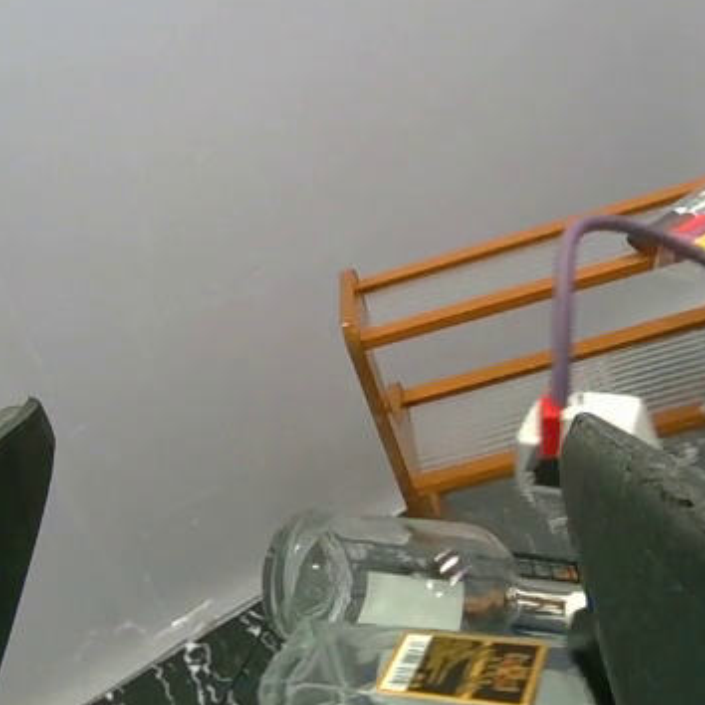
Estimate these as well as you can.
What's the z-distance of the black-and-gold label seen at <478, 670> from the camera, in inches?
around 15.4 inches
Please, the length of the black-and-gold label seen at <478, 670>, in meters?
around 0.071 meters
